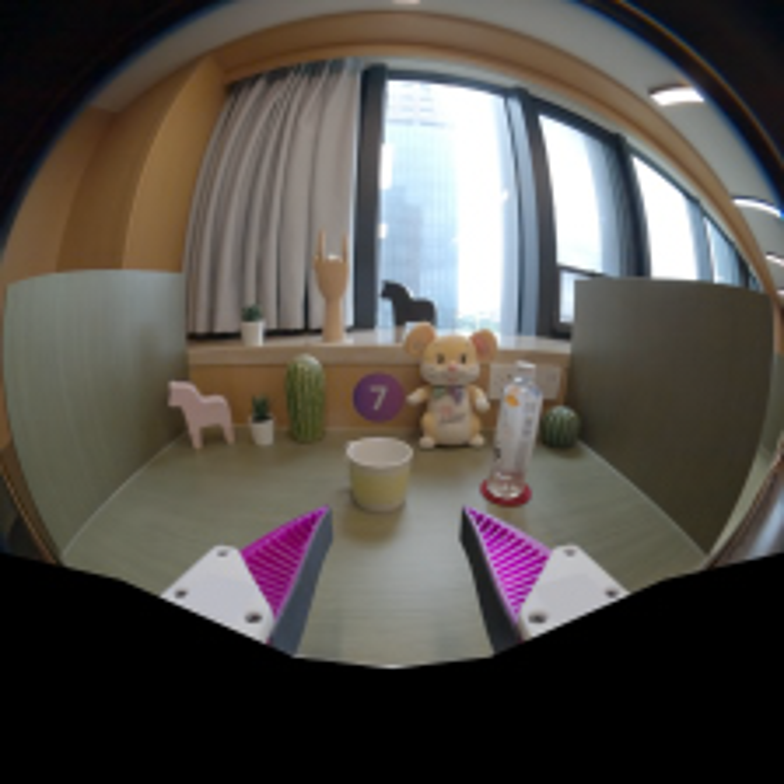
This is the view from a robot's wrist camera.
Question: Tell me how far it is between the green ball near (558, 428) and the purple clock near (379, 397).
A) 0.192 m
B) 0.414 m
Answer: B

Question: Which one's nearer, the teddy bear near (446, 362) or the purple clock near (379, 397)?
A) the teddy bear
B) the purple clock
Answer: A

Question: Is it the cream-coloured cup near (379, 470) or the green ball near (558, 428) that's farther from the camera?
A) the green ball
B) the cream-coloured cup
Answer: A

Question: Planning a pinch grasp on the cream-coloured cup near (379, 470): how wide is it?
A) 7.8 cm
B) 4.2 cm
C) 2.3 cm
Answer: A

